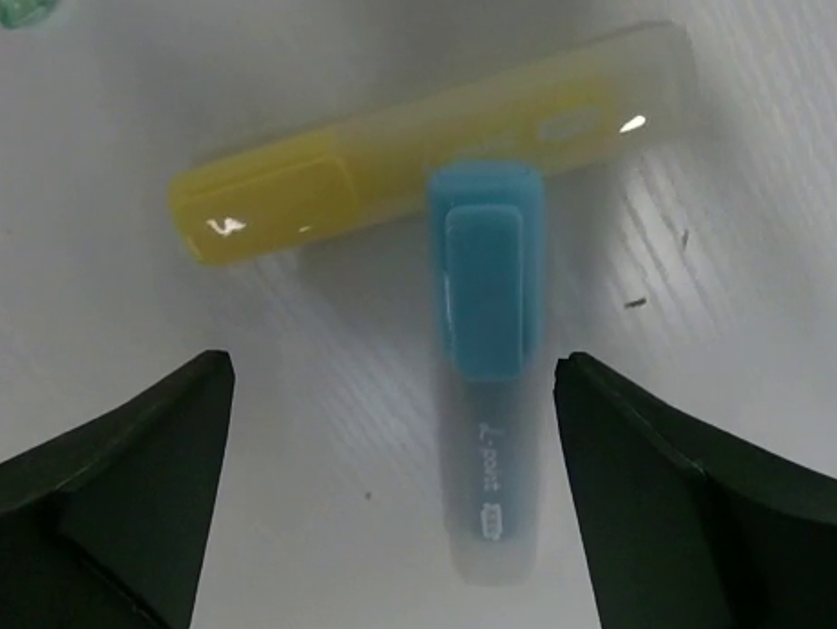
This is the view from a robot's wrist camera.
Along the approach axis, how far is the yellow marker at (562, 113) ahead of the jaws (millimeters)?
43
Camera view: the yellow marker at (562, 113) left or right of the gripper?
right
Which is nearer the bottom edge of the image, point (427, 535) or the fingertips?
point (427, 535)
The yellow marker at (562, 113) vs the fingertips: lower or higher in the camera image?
higher
